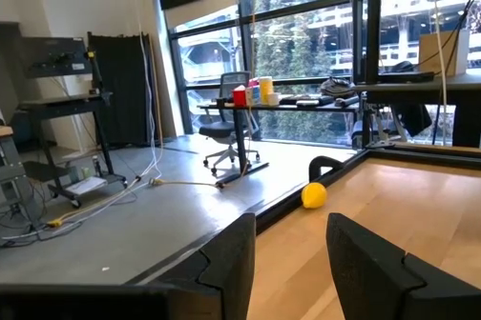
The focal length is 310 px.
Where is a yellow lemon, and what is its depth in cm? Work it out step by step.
Position in the image: (314, 190)
Edges: (314, 183), (314, 208)
Apparent size = 208 - 183 = 25 px
Real size ≈ 4.2 cm
Depth = focal length · real size / apparent size = 310 · 4.2 / 25 = 52.1 cm
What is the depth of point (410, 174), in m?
0.64
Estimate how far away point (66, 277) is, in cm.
159.3
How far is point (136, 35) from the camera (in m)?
3.82
